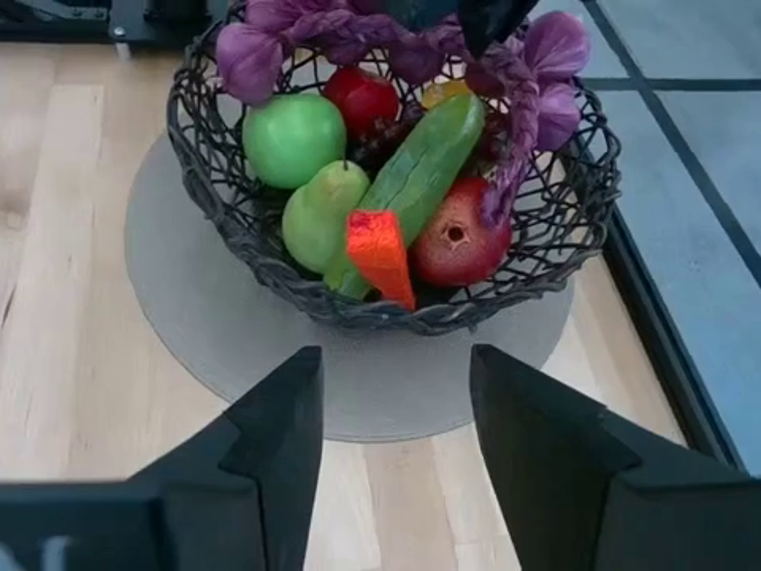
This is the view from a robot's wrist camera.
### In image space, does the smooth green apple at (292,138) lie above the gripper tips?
yes

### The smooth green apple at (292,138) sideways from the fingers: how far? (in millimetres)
48 mm left

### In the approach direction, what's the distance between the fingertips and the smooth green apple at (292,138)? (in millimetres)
280 mm

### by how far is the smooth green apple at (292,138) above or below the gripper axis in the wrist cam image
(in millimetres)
28 mm up

